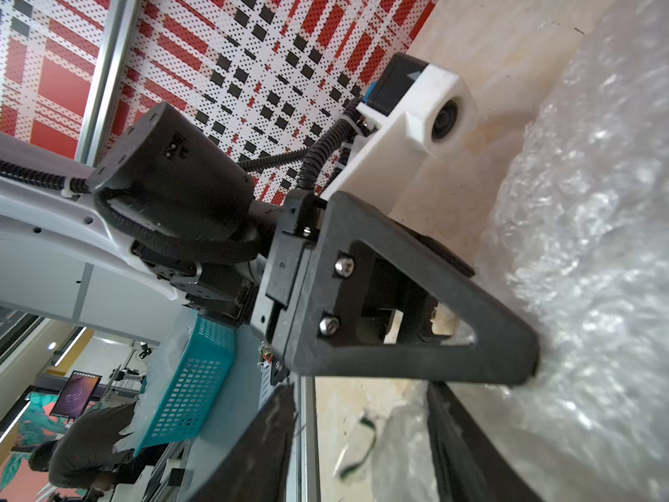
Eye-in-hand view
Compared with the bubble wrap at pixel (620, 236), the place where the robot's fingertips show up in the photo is lower.
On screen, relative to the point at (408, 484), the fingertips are higher.
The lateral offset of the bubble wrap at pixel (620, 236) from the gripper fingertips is 2.6 in right.
